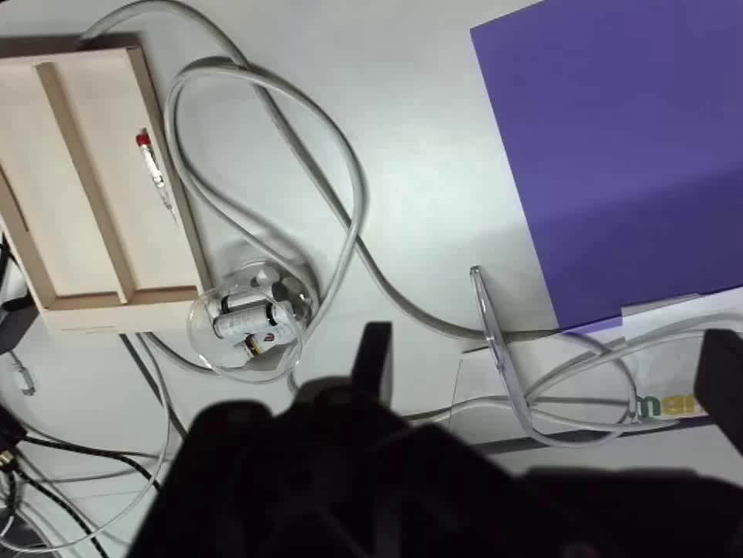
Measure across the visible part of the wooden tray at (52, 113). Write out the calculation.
True span: about 28.3 cm
Opposite edges: (37, 56), (118, 331)
Span in the image = sqrt((118 - 37)^2 + (331 - 56)^2) = 287 px
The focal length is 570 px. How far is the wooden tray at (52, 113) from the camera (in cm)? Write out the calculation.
Distance from the camera = focal length * true span / span in the image = 570 * 28.3 / 287 = 56.2 cm
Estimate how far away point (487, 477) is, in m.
0.087
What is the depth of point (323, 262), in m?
0.599
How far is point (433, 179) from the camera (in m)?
0.547
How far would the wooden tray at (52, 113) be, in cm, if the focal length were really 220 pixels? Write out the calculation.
Distance from the camera = focal length * true span / span in the image = 220 * 28.3 / 287 = 21.7 cm
